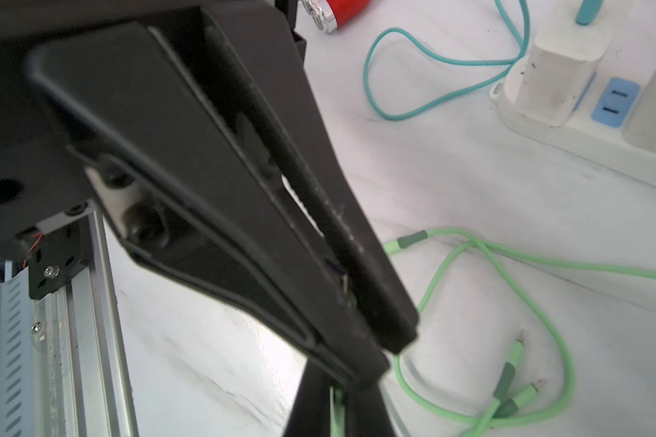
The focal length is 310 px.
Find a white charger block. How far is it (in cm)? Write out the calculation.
Location: (569, 49)
Endpoints: (543, 26), (600, 60)
Apparent span = √((600 - 543)² + (60 - 26)²) = 66 px
Real span ≈ 3.2 cm
Depth = focal length · real span / apparent span = 310 · 3.2 / 66 = 15.0 cm
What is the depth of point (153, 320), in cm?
26.9
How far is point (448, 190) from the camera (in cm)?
23.4
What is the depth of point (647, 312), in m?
0.173
